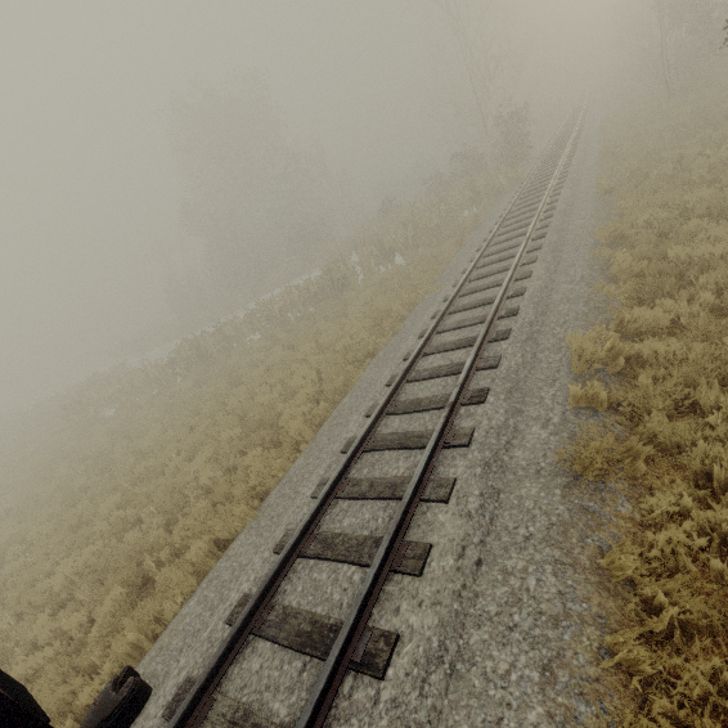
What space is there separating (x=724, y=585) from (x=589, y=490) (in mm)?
1353

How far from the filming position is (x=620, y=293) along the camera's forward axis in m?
8.25

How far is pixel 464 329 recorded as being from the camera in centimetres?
958

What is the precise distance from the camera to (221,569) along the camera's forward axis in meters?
6.53

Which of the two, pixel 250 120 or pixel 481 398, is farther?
pixel 250 120

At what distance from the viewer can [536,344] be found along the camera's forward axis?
782 cm

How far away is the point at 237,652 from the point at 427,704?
239cm

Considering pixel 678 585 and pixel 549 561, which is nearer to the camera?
pixel 678 585

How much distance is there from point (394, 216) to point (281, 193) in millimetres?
14290

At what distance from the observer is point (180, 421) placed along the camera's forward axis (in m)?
14.4

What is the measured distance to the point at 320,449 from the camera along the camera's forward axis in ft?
27.2

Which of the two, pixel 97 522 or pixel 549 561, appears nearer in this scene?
pixel 549 561

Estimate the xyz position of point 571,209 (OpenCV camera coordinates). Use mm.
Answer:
(7269, -5410, 14370)

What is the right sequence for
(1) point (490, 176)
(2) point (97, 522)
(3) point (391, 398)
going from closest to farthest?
(3) point (391, 398) → (2) point (97, 522) → (1) point (490, 176)

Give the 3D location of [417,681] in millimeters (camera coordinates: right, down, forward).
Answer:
(482, 2859, 3666)

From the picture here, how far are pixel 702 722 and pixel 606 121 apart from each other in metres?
34.8

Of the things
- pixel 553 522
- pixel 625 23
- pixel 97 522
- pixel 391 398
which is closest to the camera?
pixel 553 522

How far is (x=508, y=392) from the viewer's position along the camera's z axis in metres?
6.75

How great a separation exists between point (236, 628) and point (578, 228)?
1314 cm

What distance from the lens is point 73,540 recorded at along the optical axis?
11.1 meters

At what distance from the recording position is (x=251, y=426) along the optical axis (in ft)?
36.9

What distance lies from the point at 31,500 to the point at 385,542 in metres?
16.2
